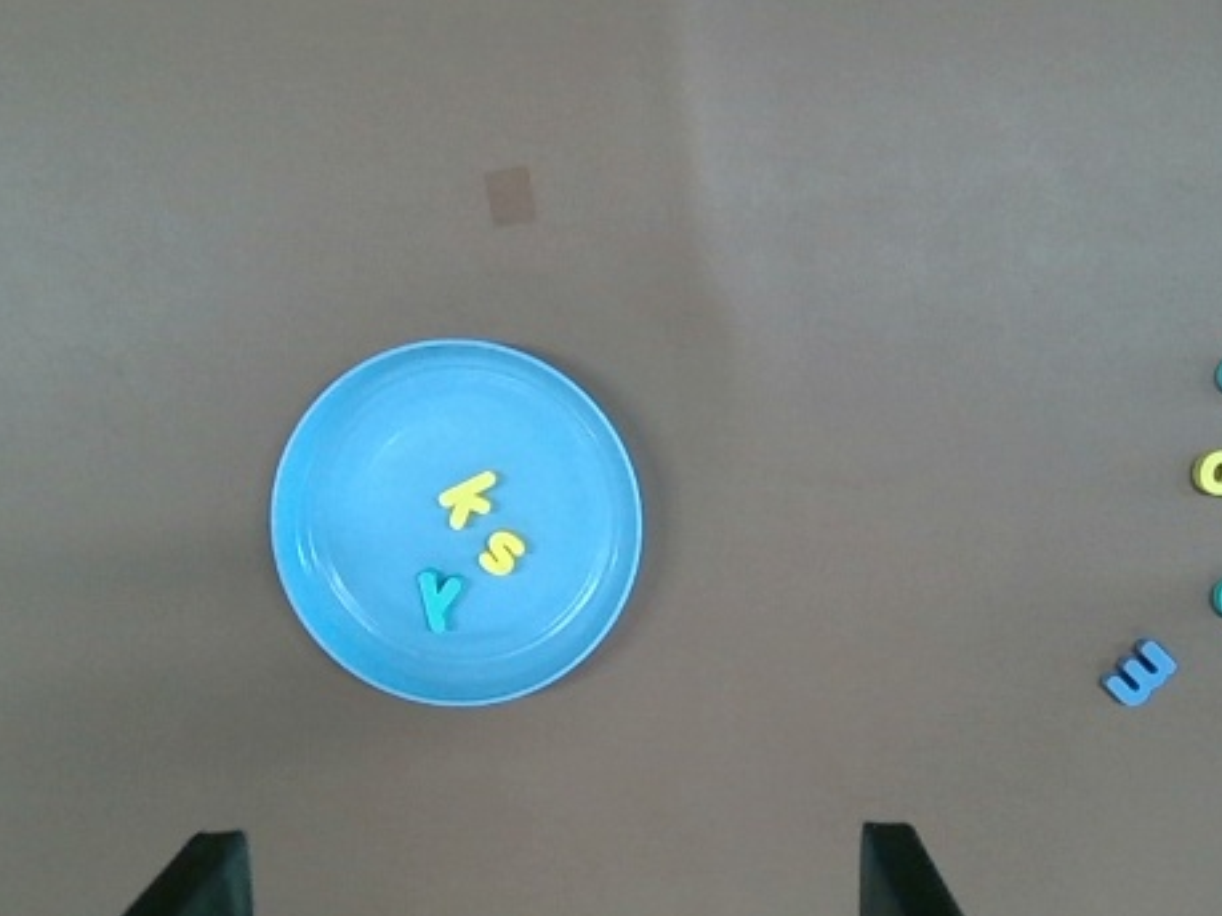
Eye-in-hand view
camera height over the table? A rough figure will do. 57 centimeters
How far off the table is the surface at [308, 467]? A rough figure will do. 2 centimeters
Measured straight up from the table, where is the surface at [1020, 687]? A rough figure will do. 0 centimeters
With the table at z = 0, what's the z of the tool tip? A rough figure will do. 41 centimeters
